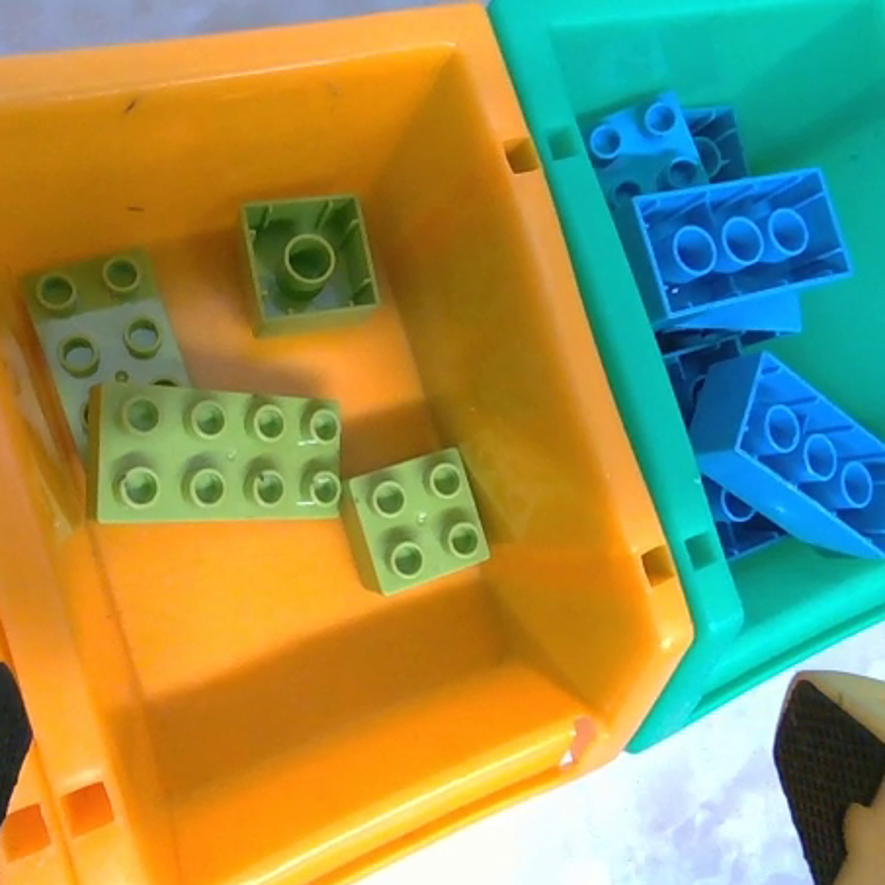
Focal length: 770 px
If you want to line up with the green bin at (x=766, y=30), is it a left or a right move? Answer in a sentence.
In the photo, the green bin at (x=766, y=30) is found to the right of the gripper.
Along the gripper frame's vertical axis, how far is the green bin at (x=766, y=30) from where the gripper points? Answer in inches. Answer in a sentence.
The up/down offset of the green bin at (x=766, y=30) from the tool axis, in the end effector's frame, is 3 in up.
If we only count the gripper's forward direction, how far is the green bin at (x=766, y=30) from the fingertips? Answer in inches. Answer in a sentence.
Only counting the approach direction, the green bin at (x=766, y=30) is forward of the fingertip plane by 6 in.
